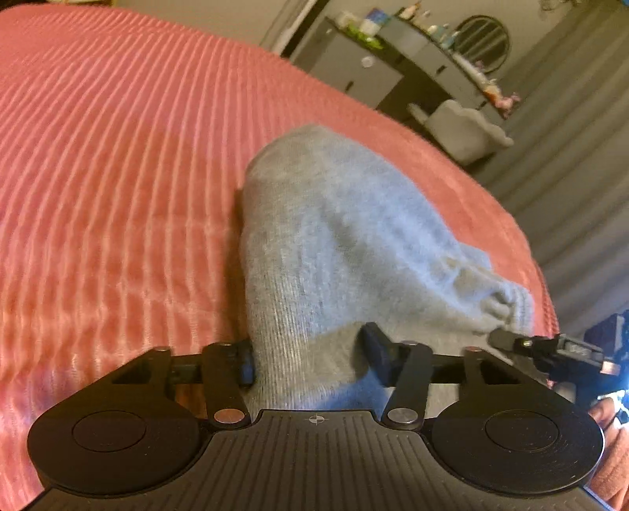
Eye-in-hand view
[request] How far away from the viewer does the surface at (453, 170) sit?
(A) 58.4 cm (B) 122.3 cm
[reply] (A)
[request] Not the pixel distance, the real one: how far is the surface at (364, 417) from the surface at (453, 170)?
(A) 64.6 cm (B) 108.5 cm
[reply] (A)
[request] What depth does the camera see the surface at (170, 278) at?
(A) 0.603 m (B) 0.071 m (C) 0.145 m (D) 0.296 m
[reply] (C)
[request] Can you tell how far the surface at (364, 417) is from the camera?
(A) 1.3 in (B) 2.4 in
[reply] (B)
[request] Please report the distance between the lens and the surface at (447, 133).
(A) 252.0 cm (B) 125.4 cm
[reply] (B)
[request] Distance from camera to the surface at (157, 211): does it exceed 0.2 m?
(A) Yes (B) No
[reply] (B)
